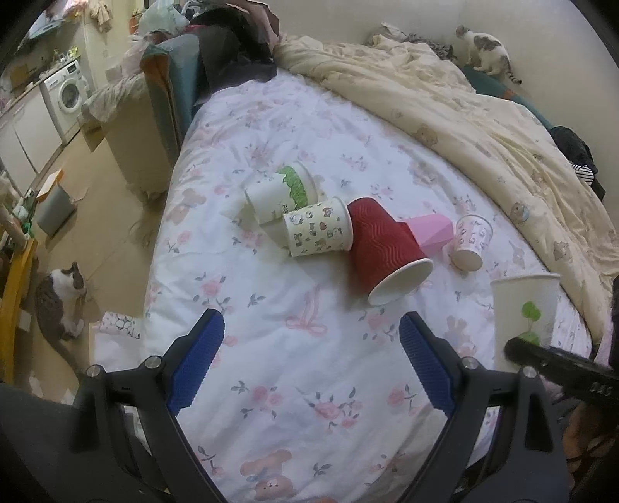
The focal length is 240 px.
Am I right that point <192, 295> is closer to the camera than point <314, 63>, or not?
yes
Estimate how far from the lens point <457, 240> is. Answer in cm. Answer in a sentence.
The camera is separated from point <457, 240> by 31.9 cm.
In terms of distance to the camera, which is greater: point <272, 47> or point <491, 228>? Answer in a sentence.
Of point <272, 47> and point <491, 228>, the one sitting further away is point <272, 47>.
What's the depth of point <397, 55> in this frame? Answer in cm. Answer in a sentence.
From the look of it, point <397, 55> is 85.6 cm from the camera.
